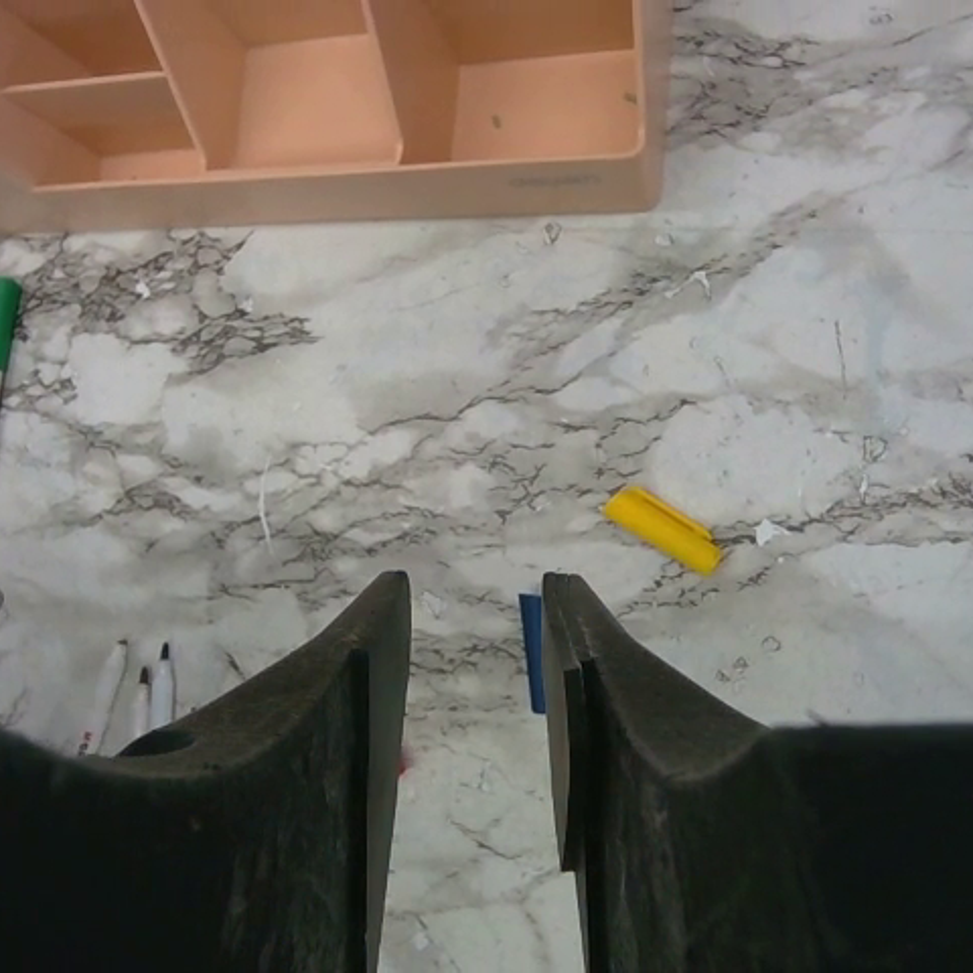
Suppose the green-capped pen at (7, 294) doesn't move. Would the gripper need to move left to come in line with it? Yes.
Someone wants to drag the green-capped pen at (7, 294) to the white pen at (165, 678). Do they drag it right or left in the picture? right
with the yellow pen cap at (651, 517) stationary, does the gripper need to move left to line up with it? No.
